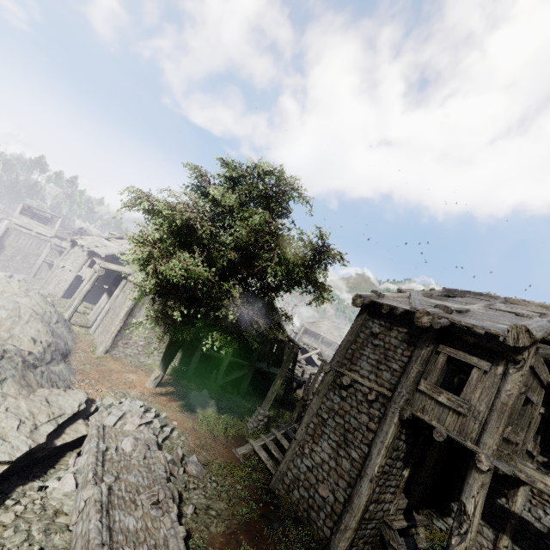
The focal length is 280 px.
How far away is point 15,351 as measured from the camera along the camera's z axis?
10.5 metres

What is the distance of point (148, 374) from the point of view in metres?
16.8

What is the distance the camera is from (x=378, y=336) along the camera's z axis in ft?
32.9

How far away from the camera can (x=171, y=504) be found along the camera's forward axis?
7.01m

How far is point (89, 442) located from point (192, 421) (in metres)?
5.35

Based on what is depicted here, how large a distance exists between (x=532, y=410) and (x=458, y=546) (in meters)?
4.39

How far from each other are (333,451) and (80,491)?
23.0 ft

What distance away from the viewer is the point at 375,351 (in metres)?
9.78

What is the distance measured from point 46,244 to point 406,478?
4942cm

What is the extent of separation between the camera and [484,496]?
6.35 meters

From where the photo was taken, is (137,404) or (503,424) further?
(137,404)

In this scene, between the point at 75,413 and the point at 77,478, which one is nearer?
the point at 77,478

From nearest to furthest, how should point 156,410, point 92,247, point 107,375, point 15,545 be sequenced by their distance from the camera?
point 15,545, point 156,410, point 107,375, point 92,247

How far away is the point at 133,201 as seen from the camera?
46.3 feet

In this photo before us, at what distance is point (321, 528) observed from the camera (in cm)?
806

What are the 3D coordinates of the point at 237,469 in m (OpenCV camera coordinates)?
(-1.37, 7.14, 10.09)

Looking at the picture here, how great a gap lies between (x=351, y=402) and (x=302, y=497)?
10.9 ft

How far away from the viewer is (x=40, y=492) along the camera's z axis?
21.9 ft

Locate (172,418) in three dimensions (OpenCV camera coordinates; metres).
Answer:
(-4.68, 6.56, 12.52)

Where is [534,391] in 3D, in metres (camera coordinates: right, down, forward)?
(7.45, 3.35, 7.90)

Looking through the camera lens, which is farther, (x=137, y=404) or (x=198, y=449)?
(x=137, y=404)

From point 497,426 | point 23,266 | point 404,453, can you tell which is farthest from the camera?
point 23,266

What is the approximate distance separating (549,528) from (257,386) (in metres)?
18.6
